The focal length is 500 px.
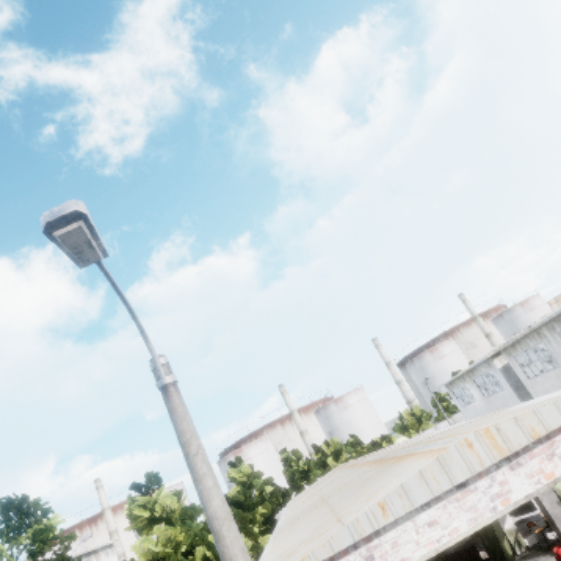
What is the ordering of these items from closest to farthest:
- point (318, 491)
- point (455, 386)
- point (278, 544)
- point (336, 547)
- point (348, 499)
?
point (336, 547) → point (348, 499) → point (278, 544) → point (318, 491) → point (455, 386)

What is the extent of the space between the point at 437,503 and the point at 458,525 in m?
0.61

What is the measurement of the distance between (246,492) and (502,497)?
43.5 metres

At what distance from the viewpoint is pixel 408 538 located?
1224 centimetres

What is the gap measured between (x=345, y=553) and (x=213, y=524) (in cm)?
714

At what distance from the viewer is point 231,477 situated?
60592 millimetres

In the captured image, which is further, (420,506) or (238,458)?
(238,458)

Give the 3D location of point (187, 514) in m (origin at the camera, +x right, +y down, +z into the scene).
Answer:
(-4.52, 11.09, 24.66)

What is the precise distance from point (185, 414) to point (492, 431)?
29.4 feet

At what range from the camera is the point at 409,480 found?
40.7 feet

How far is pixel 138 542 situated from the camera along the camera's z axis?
2327 centimetres

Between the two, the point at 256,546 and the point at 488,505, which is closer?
the point at 488,505

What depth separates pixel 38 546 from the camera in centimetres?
1124

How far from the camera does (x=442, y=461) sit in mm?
12534

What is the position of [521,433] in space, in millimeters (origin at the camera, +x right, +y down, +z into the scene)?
(5799, 3660, 12700)

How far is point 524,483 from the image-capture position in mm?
12546

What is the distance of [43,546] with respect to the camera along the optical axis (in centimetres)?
1127

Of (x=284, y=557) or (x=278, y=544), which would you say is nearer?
(x=284, y=557)

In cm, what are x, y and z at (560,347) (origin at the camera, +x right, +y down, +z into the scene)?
(1947, 453, 3627)

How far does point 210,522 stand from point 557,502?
15429mm

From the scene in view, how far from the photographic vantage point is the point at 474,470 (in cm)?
1245

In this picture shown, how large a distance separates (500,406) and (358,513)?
140 ft

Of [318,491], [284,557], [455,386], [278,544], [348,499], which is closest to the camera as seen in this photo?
[284,557]
